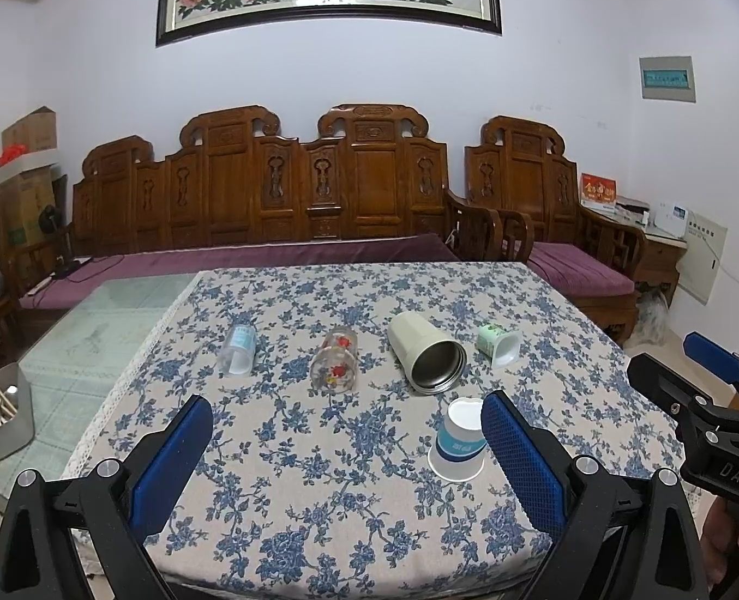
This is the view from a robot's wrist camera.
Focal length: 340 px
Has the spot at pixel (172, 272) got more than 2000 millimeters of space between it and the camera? no
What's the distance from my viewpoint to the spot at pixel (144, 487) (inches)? I'd estimate 2.3 inches.
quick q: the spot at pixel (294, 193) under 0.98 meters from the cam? no
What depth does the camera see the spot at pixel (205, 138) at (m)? 1.372 meters from the camera.
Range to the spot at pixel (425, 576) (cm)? Its depth is about 23.9 centimeters.
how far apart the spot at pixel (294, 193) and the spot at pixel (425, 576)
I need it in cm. I get 152.5 centimeters.
